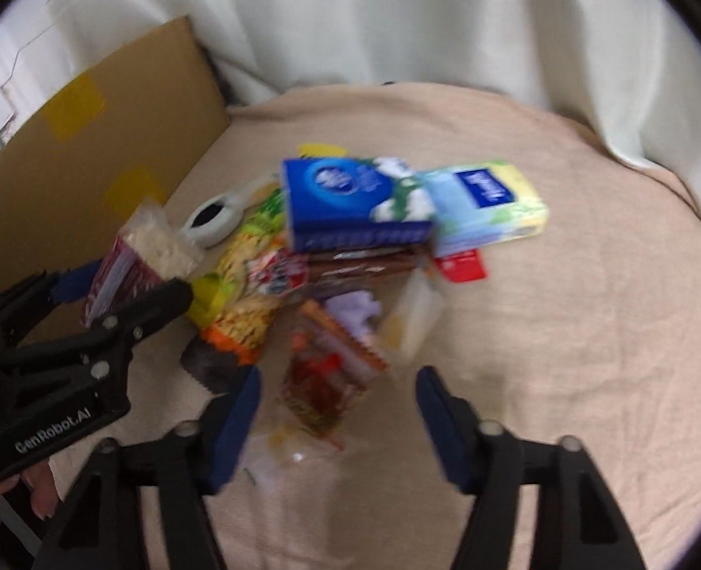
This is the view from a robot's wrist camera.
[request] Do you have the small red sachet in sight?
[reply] yes
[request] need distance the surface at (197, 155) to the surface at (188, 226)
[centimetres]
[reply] 13.0 cm
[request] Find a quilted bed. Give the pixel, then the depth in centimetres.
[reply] I don't see a quilted bed.
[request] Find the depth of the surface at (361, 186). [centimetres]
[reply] 13.3 cm
